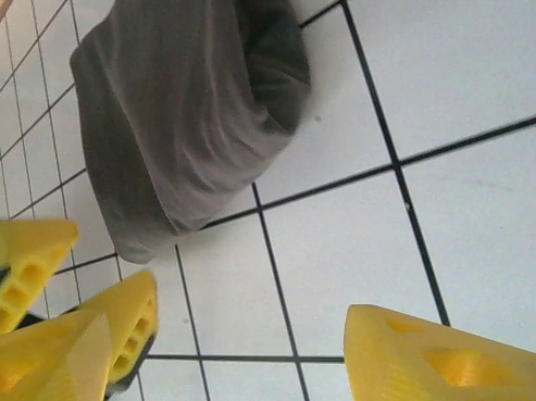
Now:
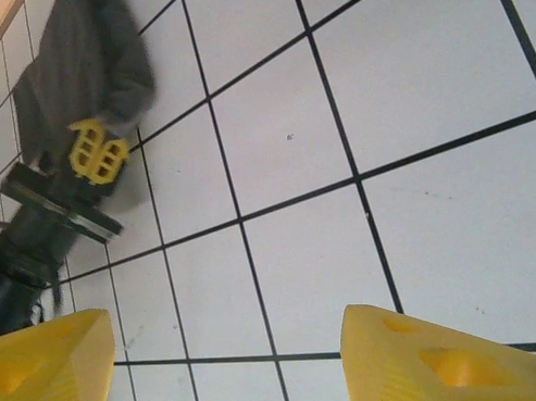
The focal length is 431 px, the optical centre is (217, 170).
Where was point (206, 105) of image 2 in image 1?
hidden
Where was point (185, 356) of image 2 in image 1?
[196, 353]
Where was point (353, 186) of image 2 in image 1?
[391, 173]
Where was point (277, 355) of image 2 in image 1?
[298, 357]
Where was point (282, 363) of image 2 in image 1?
[303, 365]
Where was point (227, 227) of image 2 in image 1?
[245, 216]
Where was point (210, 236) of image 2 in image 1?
[226, 225]
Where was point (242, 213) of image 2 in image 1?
[262, 201]
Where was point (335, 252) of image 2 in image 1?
[368, 247]
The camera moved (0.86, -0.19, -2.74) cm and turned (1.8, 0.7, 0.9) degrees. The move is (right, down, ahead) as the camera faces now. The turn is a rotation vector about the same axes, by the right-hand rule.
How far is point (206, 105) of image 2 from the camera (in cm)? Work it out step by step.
Same point in image 1: hidden, so can't triangulate
Depth by eye ≈ 34.5 cm
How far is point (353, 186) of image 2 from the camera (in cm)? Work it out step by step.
Same point in image 1: (391, 173)
Lens distortion: small
Without the rotation = (391, 173) rotated by (-1.8, -0.7, -0.9) degrees = (385, 184)
Parallax in x = 385 - 353 = 32 px
Pixels from centre = 385 - 217 = 168 px
Depth = (focal length * move right - pixels from centre * move ahead) / parallax = (431 * 0.86 - 168 * (-2.74)) / 32 = (370.66 - (-460.32)) / 32 = 830.98 / 32 = 26.0 cm
